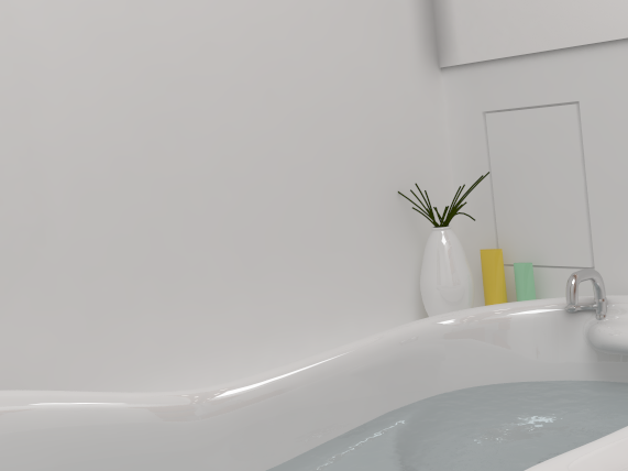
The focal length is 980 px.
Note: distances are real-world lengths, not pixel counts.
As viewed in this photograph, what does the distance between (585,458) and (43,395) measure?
2.41 feet

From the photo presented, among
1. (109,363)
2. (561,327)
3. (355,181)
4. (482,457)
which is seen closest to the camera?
(482,457)

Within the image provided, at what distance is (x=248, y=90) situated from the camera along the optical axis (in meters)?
1.80

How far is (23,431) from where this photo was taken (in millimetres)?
1331

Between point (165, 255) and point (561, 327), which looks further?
point (561, 327)

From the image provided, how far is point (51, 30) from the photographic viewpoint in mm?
1537

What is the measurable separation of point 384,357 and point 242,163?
436 mm

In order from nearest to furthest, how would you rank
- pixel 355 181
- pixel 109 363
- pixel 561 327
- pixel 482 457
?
pixel 482 457 < pixel 109 363 < pixel 561 327 < pixel 355 181

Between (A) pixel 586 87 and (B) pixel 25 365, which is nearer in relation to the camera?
(B) pixel 25 365

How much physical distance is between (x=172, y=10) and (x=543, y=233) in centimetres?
88

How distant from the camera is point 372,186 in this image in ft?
6.59

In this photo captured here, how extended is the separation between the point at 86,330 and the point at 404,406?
555 millimetres

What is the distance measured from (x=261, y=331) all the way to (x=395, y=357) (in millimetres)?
266

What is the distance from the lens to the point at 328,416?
5.20ft

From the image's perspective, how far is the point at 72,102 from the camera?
5.13ft

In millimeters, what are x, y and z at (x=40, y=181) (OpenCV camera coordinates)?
(-429, -86, 1530)

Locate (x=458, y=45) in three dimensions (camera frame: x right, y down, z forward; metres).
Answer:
(0.31, -0.41, 2.09)

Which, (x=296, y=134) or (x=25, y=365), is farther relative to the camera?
(x=296, y=134)

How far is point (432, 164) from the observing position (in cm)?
213

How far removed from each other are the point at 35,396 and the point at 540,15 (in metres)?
1.21

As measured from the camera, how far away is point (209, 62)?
174cm

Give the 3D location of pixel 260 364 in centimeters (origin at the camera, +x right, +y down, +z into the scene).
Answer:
(-10, 24, 182)

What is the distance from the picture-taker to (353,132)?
1973 millimetres
